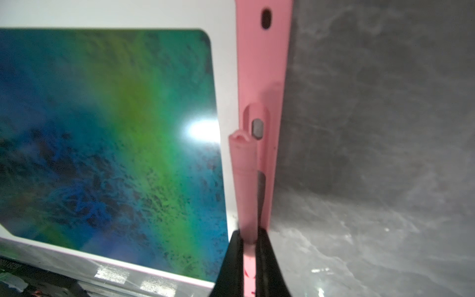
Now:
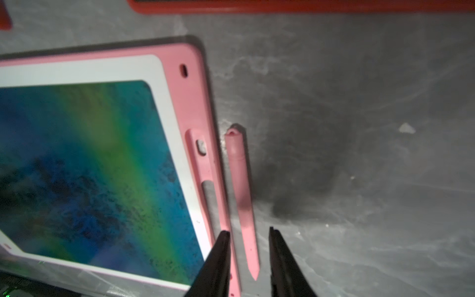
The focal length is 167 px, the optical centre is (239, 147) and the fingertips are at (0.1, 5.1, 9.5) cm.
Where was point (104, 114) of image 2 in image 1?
[136, 76]
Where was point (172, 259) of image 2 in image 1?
[192, 253]
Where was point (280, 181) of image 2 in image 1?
[347, 176]
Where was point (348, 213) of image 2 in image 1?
[419, 218]
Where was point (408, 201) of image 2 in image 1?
out of view
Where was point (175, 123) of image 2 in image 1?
[234, 94]
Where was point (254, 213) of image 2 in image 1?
[302, 211]
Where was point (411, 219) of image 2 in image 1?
out of view
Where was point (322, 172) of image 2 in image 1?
[405, 170]
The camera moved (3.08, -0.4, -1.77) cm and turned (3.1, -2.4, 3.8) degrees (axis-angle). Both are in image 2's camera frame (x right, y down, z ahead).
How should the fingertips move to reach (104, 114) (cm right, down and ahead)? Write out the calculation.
Match in image 1: (136, 76)
Lens distortion: small
Without the rotation = (136, 76) rotated by (-3.1, 2.4, -3.8) degrees = (143, 94)
Parallax in x = 143 - 104 = 39 px
Pixels from centre = 143 - 239 = -96 px
Depth = (focal length * move right - pixels from centre * move ahead) / parallax = (167 * 3.08 - (-96) * (-1.77)) / 39 = (514.36 - 169.92) / 39 = 344.44 / 39 = 8.8 cm
Right of the camera: about -7.2 cm
Down from the camera: about -1.6 cm
Offset = (right, down, depth) - fingertips = (-7.2, -1.6, 8.8) - (0.1, 5.1, 9.5) = (-7.3, -6.7, -0.7) cm
If I closed now, would that point be between the fingertips? no
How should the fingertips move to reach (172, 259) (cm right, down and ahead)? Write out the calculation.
Match in image 1: (192, 253)
Lens distortion: small
Without the rotation = (192, 253) rotated by (-3.1, 2.4, -3.8) degrees = (205, 268)
Parallax in x = 205 - 172 = 33 px
Pixels from centre = 205 - 239 = -34 px
Depth = (focal length * move right - pixels from centre * move ahead) / parallax = (167 * 3.08 - (-34) * (-1.77)) / 33 = (514.36 - 60.18) / 33 = 454.18 / 33 = 13.8 cm
Right of the camera: about -5.5 cm
Down from the camera: about 8.7 cm
Offset = (right, down, depth) - fingertips = (-5.5, 8.7, 13.8) - (0.1, 5.1, 9.5) = (-5.6, 3.6, 4.3) cm
If I closed now, would that point be between the fingertips? no
